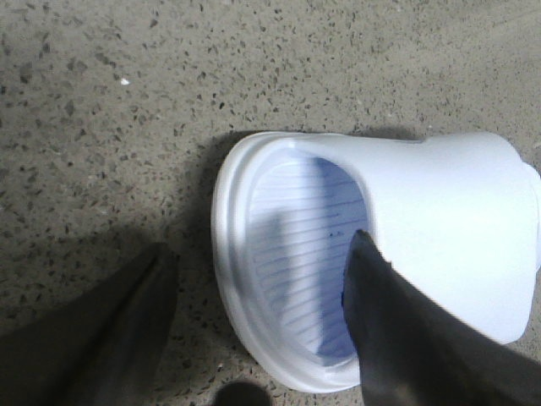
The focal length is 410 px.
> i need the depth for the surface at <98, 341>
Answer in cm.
I'd say 7.1 cm.
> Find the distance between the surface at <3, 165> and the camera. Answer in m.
The camera is 0.111 m from the surface at <3, 165>.
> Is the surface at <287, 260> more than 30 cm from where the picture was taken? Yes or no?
No
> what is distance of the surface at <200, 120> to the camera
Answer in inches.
Approximately 5.9 in.
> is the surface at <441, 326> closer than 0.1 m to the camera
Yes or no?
Yes
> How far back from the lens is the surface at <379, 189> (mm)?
Maybe 138 mm.
